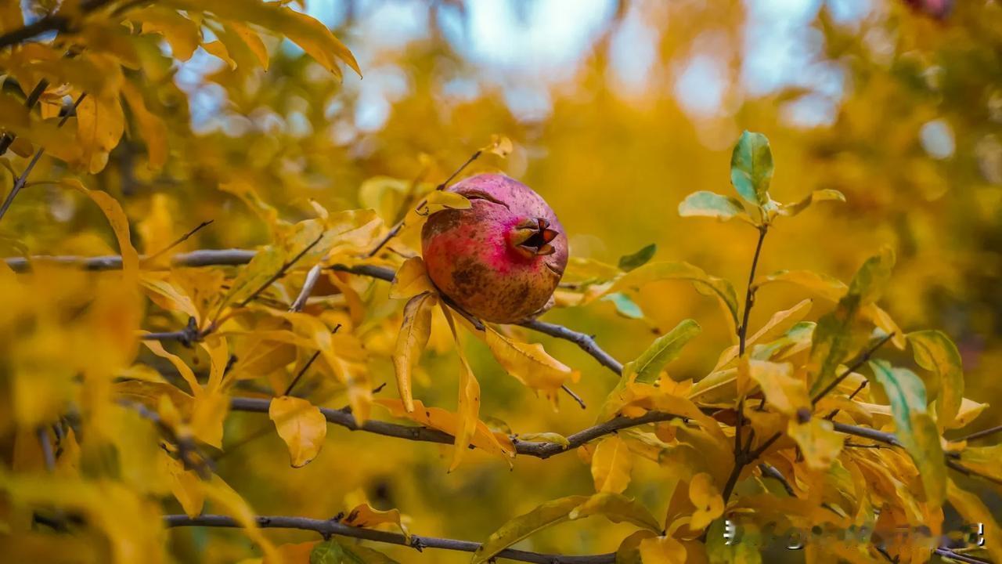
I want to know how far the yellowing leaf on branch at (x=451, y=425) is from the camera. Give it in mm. 469 mm
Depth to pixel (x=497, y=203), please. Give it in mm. 487 mm
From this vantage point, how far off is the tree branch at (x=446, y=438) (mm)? 478 mm
